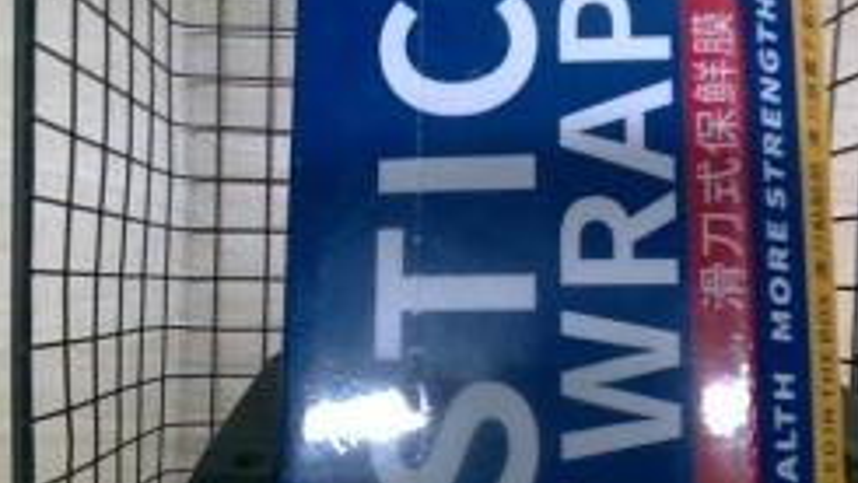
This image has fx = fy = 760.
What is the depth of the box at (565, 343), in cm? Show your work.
True size ≈ 5.0 cm
Endpoints: (288, 343), (835, 343)
Size in the image = 835 − 288 = 547 px
Depth = focal length × true size ÷ size in the image = 760 × 5.0 ÷ 547 = 6.9 cm
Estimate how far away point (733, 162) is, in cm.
6.9
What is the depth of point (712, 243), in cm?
6.8
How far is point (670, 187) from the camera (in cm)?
6.9
